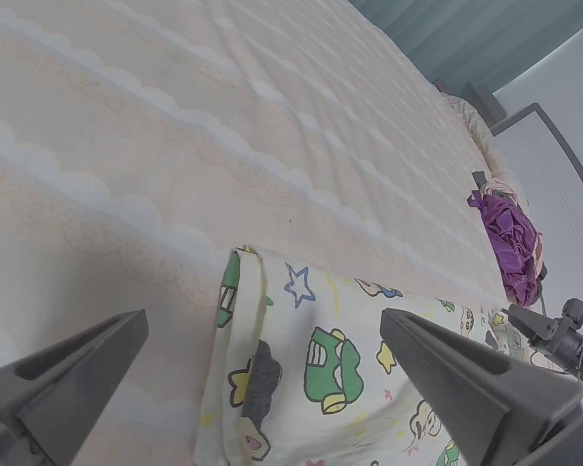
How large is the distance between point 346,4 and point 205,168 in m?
1.004

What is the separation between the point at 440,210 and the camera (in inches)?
14.35

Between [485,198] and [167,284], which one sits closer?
[167,284]

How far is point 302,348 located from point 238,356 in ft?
0.111

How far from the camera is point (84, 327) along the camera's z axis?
3.16 inches

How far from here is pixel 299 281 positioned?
0.480 feet

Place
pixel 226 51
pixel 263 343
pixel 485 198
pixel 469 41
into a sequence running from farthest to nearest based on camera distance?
pixel 469 41
pixel 485 198
pixel 226 51
pixel 263 343

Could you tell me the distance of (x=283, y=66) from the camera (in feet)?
0.783

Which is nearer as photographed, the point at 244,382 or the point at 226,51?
the point at 244,382

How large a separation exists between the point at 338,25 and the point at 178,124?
1.807 ft

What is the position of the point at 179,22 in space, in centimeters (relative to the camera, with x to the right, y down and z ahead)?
(-9.7, -18.5, 16.8)

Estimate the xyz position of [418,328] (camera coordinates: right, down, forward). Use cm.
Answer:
(4.3, 3.3, 8.2)

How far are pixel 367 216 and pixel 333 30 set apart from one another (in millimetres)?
439

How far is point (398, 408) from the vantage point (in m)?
0.162

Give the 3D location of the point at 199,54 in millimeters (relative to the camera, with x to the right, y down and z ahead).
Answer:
(-73, -145, 169)

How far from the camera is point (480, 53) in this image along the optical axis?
1.191m

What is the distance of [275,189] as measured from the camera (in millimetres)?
164

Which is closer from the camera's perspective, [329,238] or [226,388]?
[226,388]

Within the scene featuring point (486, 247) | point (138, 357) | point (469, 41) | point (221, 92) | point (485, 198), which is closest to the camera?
point (138, 357)

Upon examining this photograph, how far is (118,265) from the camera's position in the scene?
0.096m

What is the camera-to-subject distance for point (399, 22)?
1.061 metres

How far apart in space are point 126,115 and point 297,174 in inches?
4.70

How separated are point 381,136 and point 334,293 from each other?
0.831ft
